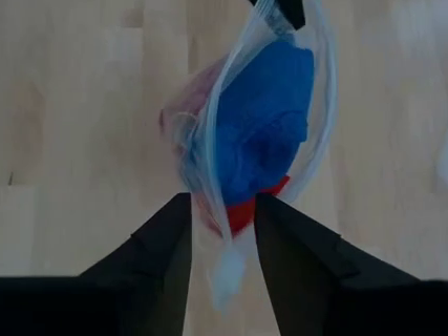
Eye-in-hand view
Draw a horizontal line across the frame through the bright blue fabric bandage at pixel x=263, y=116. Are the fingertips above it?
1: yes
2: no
2
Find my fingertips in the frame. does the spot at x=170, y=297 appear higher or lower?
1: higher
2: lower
2
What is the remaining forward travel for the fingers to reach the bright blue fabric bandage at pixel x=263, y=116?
19 mm
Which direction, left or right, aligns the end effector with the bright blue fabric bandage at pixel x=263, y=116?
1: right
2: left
1
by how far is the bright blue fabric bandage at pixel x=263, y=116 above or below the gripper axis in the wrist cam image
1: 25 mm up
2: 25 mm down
1
